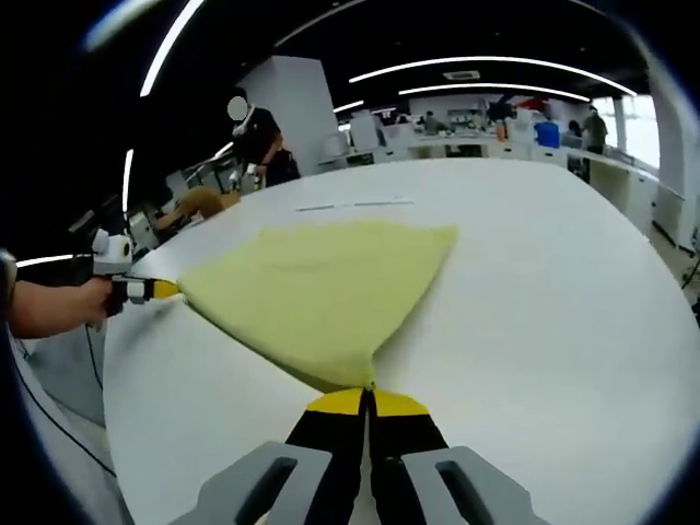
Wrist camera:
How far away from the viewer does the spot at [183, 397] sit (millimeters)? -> approximately 135mm
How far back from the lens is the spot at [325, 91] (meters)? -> approximately 2.616m
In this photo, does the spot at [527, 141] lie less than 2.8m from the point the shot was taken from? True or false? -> true
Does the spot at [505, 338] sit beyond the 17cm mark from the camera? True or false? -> false
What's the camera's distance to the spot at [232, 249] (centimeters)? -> approximately 39.8cm
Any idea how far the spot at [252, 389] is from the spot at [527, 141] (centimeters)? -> approximately 234.3cm
